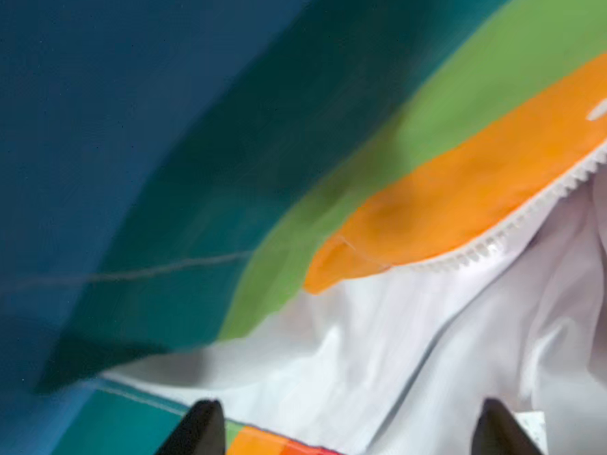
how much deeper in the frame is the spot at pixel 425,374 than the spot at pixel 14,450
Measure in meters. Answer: 0.168 metres
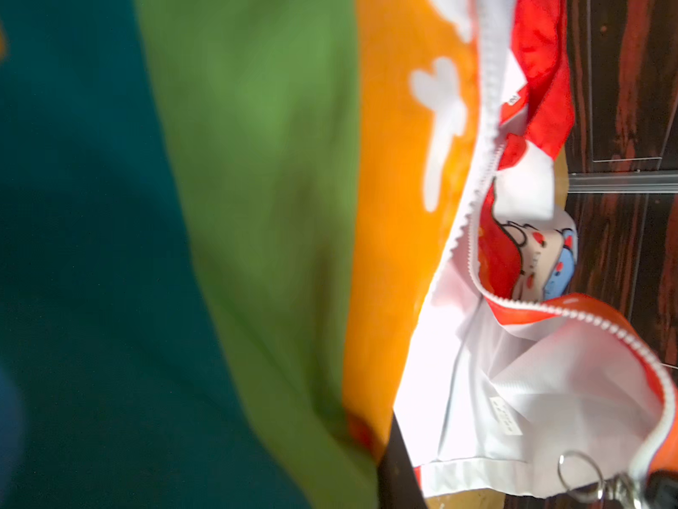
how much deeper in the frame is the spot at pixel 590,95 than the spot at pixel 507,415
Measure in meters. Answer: 0.230 metres
